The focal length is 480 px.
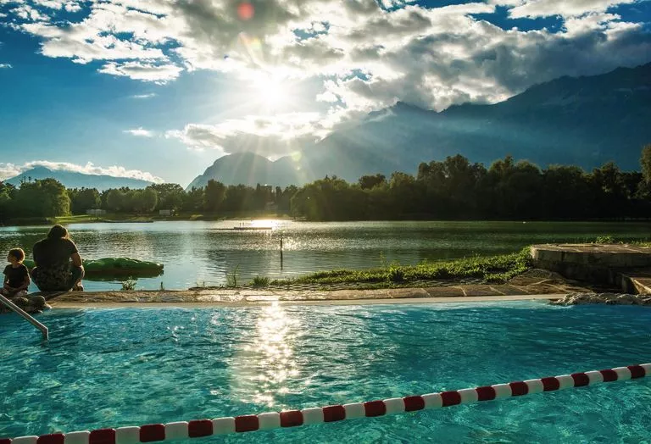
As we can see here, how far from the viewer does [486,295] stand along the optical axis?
477 inches

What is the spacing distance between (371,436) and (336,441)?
0.43 meters

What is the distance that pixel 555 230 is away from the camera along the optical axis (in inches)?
3039

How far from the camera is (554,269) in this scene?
15.0m

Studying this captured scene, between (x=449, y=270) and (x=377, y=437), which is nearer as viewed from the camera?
(x=377, y=437)

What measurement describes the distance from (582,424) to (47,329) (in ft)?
30.3

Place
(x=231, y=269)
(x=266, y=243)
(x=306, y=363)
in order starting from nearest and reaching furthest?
(x=306, y=363) → (x=231, y=269) → (x=266, y=243)

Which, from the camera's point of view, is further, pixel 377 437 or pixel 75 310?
pixel 75 310

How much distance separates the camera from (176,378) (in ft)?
24.2

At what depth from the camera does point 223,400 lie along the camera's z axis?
22.0ft

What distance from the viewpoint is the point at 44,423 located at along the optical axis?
6.05 meters

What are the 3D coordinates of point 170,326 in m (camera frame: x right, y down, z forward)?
(-3.25, 2.20, 10.03)

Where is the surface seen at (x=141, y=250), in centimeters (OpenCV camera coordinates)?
(-1960, 303, 5097)

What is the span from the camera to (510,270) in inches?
631

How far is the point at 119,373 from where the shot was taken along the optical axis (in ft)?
24.8

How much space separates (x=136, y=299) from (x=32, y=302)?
2.22 meters

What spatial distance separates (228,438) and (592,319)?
8414 millimetres

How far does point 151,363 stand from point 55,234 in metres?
7.42

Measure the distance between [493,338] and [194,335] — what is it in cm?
584

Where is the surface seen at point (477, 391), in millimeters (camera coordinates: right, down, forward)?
(1437, 1605, 4508)

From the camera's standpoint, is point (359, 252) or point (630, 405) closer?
point (630, 405)

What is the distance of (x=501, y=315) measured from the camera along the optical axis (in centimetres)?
1056

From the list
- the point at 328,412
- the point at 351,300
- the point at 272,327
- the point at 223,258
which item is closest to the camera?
the point at 328,412
